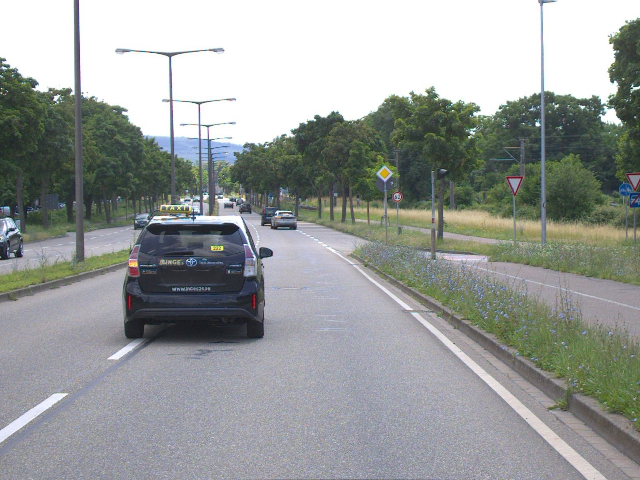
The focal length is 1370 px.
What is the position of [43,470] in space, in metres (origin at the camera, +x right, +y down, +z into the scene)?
(-1.69, 1.40, 8.38)

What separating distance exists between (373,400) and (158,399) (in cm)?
183

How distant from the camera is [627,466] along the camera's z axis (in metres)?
8.57

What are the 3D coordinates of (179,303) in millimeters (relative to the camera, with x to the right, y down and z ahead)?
(-1617, 730, 15808)

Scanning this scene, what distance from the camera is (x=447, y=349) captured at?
52.7 feet

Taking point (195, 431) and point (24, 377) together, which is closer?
point (195, 431)

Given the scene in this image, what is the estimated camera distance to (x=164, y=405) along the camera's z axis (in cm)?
1126

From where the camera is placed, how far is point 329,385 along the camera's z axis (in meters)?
12.6

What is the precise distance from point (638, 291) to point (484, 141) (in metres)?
47.3

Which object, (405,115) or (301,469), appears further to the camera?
(405,115)

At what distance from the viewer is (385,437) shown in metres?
9.73

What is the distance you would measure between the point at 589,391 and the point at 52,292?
708 inches

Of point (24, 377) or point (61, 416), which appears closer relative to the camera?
point (61, 416)

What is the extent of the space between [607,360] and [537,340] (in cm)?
269

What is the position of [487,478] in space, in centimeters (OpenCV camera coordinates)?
(100, 142, 821)

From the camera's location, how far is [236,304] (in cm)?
1592

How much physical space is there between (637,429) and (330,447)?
6.89ft

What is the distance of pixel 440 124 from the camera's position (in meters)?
70.9

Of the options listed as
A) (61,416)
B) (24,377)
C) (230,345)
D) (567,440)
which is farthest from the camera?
(230,345)

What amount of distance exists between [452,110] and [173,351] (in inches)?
2208

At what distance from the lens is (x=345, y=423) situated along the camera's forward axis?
1025cm

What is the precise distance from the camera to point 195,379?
511 inches

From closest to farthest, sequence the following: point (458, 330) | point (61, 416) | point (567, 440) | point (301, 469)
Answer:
1. point (301, 469)
2. point (567, 440)
3. point (61, 416)
4. point (458, 330)
